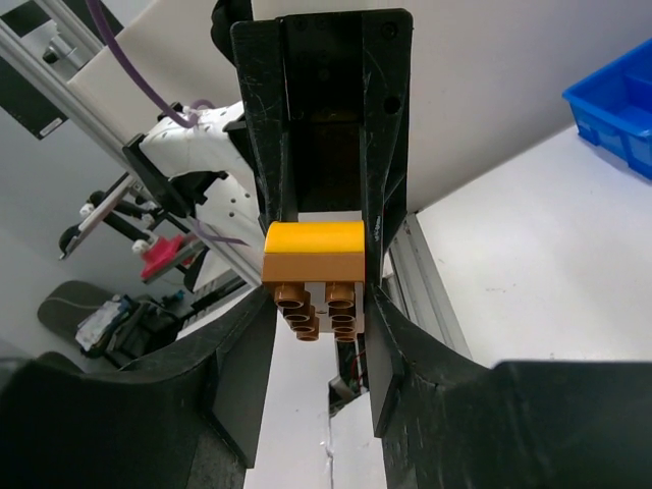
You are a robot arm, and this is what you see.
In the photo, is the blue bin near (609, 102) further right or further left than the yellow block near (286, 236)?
Right
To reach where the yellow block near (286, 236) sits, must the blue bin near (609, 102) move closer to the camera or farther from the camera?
Closer
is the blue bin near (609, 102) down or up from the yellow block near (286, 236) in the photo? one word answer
Up
